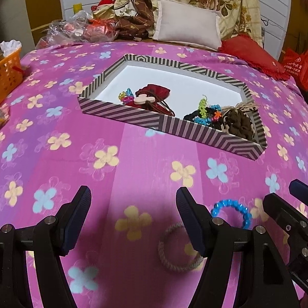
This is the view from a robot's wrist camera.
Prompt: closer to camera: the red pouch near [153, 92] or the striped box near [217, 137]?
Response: the striped box

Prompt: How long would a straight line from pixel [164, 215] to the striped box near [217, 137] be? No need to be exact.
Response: around 13cm

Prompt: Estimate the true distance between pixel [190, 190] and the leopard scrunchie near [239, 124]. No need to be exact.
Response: around 15cm

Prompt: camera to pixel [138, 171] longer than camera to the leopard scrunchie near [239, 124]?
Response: no

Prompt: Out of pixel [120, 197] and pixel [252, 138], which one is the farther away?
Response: pixel [252, 138]

